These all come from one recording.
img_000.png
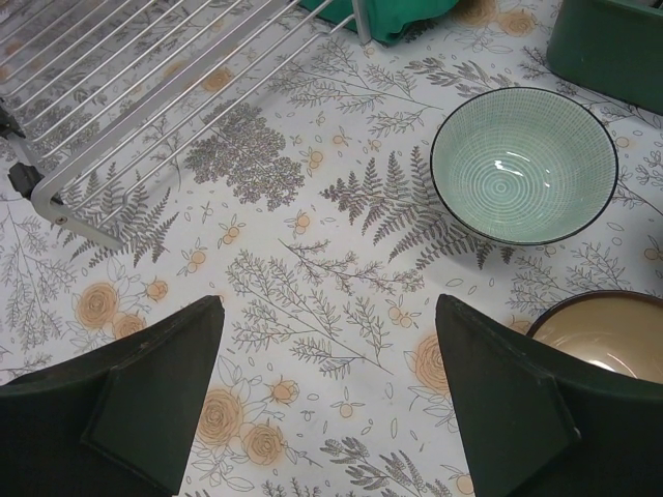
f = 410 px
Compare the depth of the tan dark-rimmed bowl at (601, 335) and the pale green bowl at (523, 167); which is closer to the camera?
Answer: tan dark-rimmed bowl
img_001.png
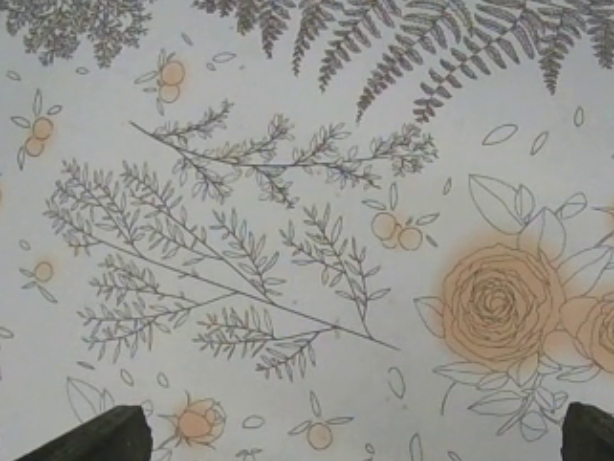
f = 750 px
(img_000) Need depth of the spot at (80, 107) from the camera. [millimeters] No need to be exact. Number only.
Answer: 417
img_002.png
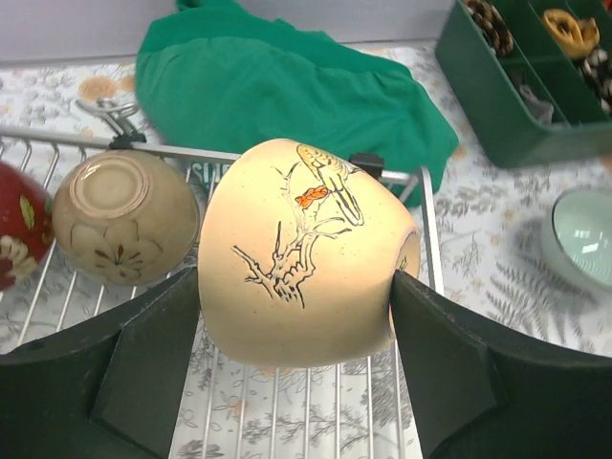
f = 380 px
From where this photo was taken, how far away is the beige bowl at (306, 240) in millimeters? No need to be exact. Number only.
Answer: 133
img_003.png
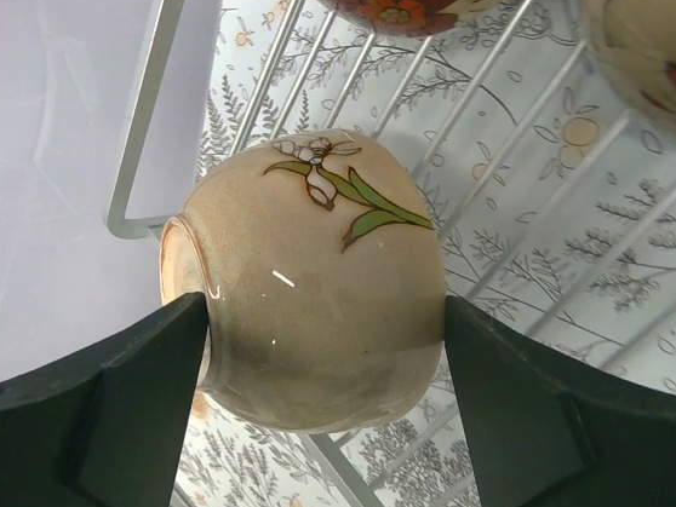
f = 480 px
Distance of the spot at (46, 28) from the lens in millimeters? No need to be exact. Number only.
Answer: 270
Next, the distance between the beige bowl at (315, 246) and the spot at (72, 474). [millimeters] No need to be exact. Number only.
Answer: 80
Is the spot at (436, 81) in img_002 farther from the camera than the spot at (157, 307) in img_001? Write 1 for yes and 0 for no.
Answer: 1
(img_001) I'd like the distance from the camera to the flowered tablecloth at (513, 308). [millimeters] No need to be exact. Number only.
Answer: 243
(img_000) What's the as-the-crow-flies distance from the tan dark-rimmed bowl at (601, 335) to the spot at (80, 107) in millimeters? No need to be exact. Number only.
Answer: 500
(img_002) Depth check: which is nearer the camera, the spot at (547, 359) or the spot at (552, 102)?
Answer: spot at (547, 359)
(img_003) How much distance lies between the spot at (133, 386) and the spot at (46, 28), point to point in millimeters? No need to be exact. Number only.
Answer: 271
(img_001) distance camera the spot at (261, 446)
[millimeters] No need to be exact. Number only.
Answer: 264
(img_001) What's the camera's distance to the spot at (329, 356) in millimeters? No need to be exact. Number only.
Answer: 261
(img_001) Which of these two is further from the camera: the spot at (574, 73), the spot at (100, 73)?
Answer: spot at (100, 73)
